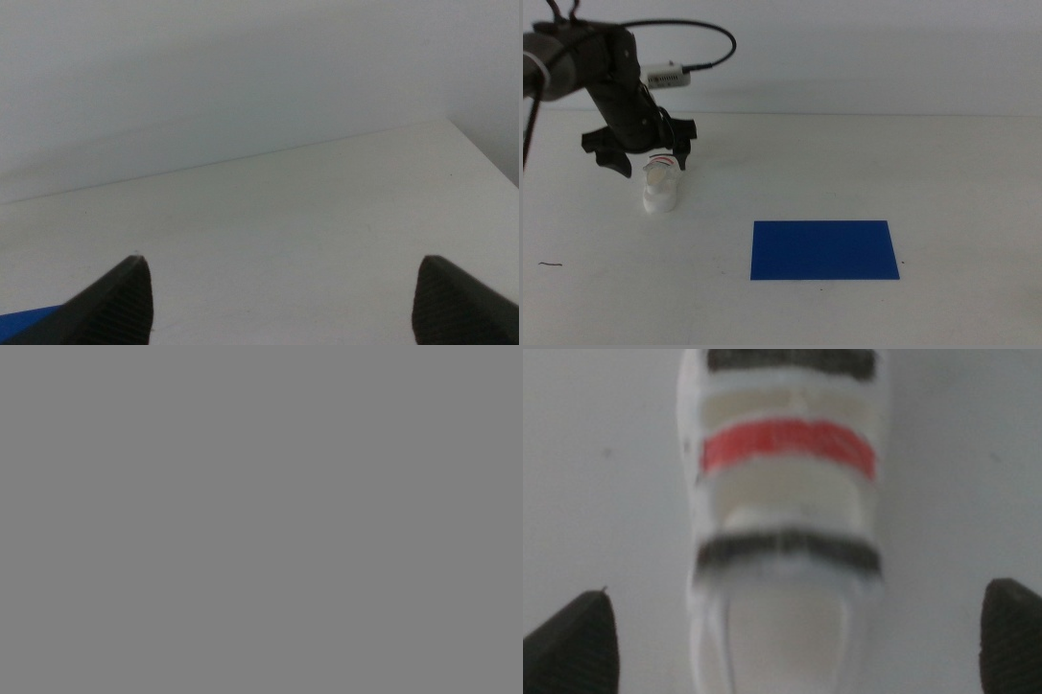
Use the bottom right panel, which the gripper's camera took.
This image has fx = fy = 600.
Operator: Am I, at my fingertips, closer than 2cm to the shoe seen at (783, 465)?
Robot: No
